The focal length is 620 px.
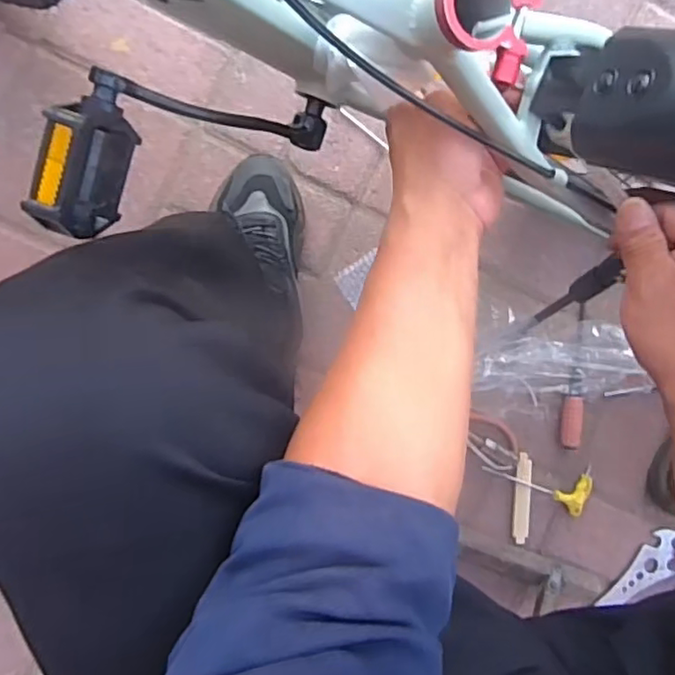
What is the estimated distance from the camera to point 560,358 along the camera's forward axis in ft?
2.509

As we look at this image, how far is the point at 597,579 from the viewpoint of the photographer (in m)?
0.766

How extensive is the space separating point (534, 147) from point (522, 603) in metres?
0.620

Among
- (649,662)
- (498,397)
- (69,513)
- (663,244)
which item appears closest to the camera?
(69,513)

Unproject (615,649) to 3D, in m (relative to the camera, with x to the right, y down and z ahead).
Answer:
(0.197, 0.220, 0.416)

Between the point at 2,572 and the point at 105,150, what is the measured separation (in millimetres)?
264

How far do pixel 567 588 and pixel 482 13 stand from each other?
0.689m

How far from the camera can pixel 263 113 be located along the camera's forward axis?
0.736 metres

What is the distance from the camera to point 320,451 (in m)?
0.311

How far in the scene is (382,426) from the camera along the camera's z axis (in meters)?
0.318

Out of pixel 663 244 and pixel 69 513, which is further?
pixel 663 244

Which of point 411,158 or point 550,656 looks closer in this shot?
point 411,158

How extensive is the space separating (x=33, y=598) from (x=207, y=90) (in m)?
0.597

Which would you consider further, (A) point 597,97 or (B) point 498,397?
(B) point 498,397

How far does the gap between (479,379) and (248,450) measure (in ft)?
1.505

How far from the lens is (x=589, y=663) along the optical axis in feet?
1.332

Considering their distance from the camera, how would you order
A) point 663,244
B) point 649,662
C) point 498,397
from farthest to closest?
point 498,397
point 649,662
point 663,244

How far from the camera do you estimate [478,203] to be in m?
0.371

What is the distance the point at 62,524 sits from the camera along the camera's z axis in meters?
0.293

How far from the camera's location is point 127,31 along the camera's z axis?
738mm

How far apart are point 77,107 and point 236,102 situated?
35.2cm

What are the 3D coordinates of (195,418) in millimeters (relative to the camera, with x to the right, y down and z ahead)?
(-62, 36, 289)

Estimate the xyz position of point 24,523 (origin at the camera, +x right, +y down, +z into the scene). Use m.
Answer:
(-0.133, 0.081, 0.291)
